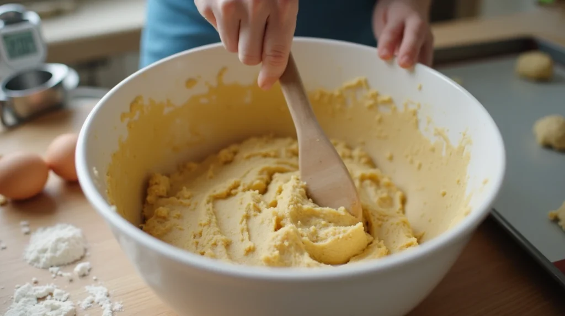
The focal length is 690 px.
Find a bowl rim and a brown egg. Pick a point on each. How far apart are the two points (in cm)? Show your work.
Bowl rim: pixel (268, 270), depth ~ 40.8 cm
Brown egg: pixel (63, 156), depth ~ 63.8 cm
Difference across the image ~ 20.7 cm
Depth difference = 63.8 - 40.8 = 23.0 cm
Distance = sqrt(difference across the image**2 + depth difference**2) = sqrt(20.7**2 + 23.0**2) = 30.9 cm
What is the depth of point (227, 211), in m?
0.580
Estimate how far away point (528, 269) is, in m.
0.552
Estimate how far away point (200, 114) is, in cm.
65.3
